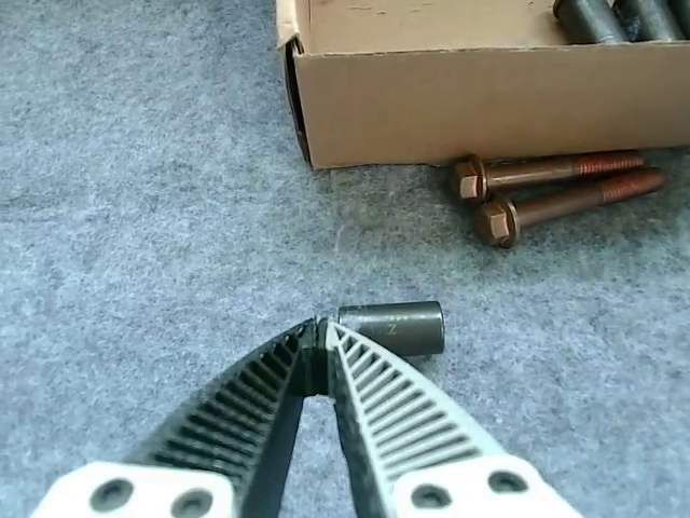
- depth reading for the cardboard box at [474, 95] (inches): 6.0
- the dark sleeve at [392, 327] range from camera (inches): 6.2
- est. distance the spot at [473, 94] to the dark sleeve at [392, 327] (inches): 3.1
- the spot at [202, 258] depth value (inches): 7.2
